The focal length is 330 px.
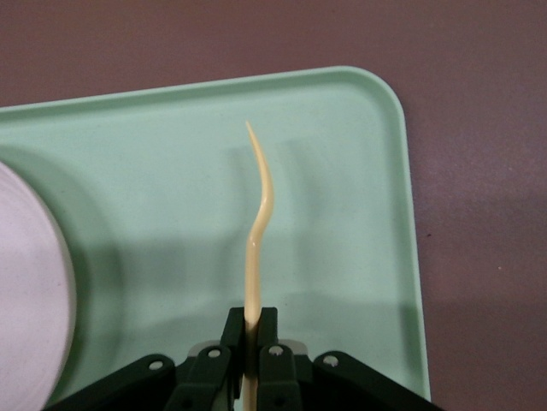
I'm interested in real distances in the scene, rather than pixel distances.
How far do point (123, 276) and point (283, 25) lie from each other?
179mm

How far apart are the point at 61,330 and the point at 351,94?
212 millimetres

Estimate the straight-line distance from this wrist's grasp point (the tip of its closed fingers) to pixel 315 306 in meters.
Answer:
0.039

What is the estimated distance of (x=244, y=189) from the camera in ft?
0.631

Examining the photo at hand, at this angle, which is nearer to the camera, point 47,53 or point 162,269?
point 162,269

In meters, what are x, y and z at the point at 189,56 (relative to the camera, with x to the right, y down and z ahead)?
(-0.053, -0.093, 0.204)

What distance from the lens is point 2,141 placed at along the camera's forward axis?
212 millimetres

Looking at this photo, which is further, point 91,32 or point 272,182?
point 91,32

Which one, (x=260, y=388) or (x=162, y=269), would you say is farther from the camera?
(x=162, y=269)

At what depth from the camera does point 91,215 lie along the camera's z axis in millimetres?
202

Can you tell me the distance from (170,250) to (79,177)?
0.075 m

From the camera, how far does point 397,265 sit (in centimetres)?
18.0

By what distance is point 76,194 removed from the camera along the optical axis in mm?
204

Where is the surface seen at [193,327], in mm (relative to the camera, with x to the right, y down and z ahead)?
(-48, 70, 191)

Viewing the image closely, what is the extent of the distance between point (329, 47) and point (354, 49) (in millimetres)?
14

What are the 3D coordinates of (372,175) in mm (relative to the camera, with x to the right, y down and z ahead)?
(54, -17, 185)

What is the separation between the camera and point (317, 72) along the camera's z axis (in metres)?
0.184

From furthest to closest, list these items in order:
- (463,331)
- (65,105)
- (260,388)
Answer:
(65,105), (463,331), (260,388)

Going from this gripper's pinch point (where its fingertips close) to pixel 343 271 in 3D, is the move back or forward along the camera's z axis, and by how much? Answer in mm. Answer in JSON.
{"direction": "forward", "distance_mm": 19}

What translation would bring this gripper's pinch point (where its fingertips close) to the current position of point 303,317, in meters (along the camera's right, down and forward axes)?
(0.026, 0.002, 0.020)

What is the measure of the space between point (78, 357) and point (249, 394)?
0.415 ft

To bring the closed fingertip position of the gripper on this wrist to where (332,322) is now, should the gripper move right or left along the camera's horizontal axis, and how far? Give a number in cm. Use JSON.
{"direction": "right", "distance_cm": 4.2}

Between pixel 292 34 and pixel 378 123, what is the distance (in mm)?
74

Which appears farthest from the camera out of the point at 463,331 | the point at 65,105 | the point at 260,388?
the point at 65,105

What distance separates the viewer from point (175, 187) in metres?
0.197

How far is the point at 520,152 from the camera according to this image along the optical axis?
0.178 m

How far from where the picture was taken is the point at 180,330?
0.192 meters
